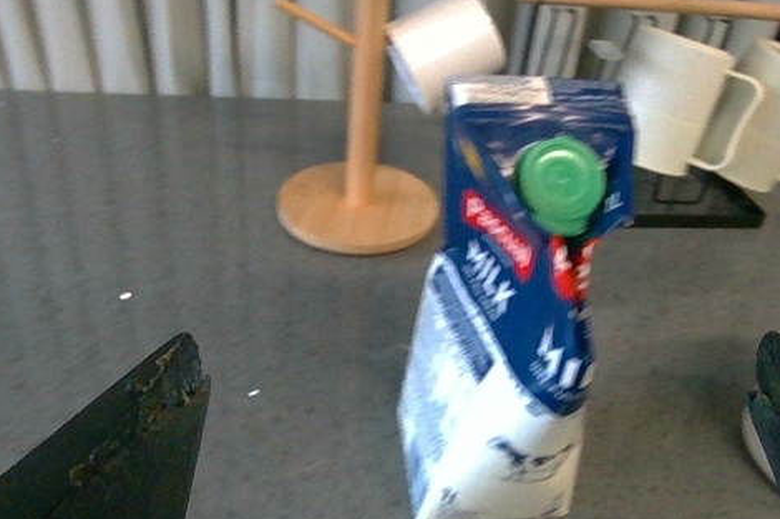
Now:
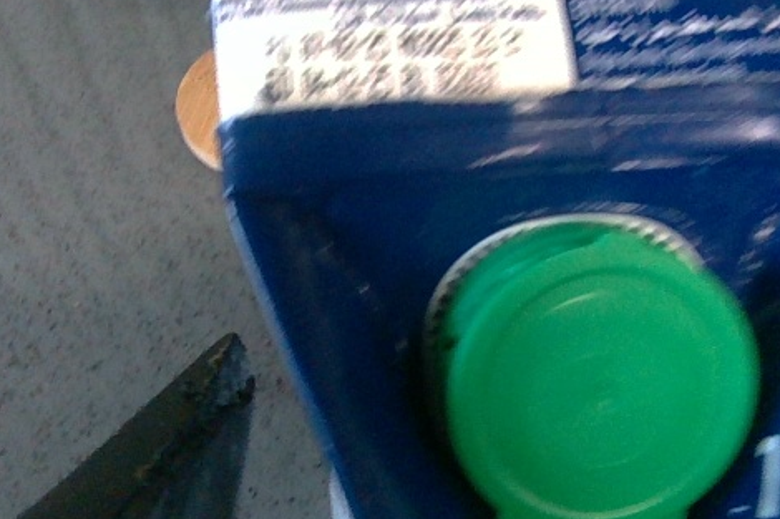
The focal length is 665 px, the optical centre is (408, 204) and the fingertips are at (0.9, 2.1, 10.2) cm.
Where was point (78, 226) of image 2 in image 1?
[214, 269]
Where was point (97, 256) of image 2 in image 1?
[229, 285]
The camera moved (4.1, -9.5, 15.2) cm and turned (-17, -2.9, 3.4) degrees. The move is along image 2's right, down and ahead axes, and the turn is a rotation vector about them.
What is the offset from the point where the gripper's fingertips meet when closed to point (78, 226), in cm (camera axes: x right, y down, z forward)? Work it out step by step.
Match in image 1: (214, 269)
Lens distortion: small
Without the rotation = (214, 269) rotated by (17, 2.9, -3.4) degrees = (246, 81)
Shift in x = 246 - 78 = 168 px
Pixels from centre = 246 - 408 = -162 px
Depth = (focal length * move right - pixels from centre * move ahead) / shift = (665 * 4.1 - (-162) * 15.2) / 168 = (2726.5 - (-2462.4)) / 168 = 5188.9 / 168 = 30.9 cm
Right of the camera = (x - centre x) * depth / focal length = (78 - 408) * 30.9 / 665 = -15.3 cm
Down from the camera = (y - centre y) * depth / focal length = (226 - 204) * 30.9 / 665 = 1.0 cm
From the fingertips = (right, down, depth) - fingertips = (-15.3, 1.0, 30.9) - (0.9, 2.1, 10.2) = (-16.2, -1.1, 20.7) cm
Between the fingers? no
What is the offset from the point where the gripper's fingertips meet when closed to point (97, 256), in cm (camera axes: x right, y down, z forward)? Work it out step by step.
Match in image 1: (229, 285)
Lens distortion: small
Without the rotation = (229, 285) rotated by (17, 2.9, -3.4) degrees = (263, 96)
Shift in x = 263 - 97 = 166 px
Pixels from centre = 263 - 408 = -145 px
Depth = (focal length * move right - pixels from centre * move ahead) / shift = (665 * 4.1 - (-145) * 15.2) / 166 = (2726.5 - (-2204)) / 166 = 4930.5 / 166 = 29.7 cm
Right of the camera = (x - centre x) * depth / focal length = (97 - 408) * 29.7 / 665 = -13.9 cm
Down from the camera = (y - centre y) * depth / focal length = (256 - 204) * 29.7 / 665 = 2.3 cm
From the fingertips = (right, down, depth) - fingertips = (-13.9, 2.3, 29.7) - (0.9, 2.1, 10.2) = (-14.8, 0.2, 19.5) cm
Between the fingers? no
